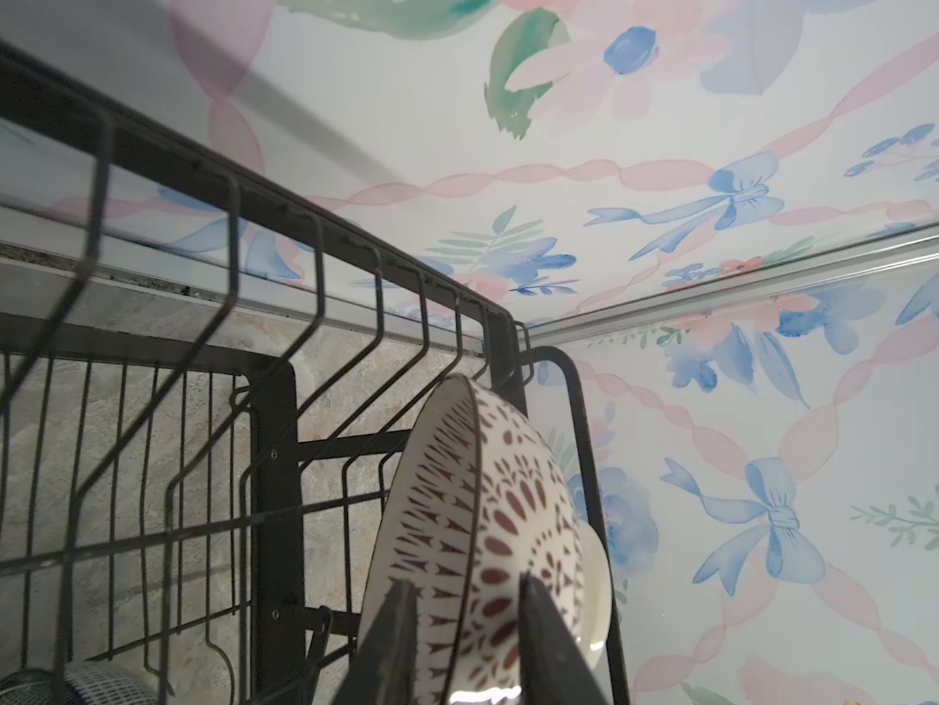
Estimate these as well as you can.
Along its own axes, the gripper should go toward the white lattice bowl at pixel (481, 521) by 2 mm right and 13 mm up.
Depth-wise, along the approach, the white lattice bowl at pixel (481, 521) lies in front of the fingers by 6 mm.
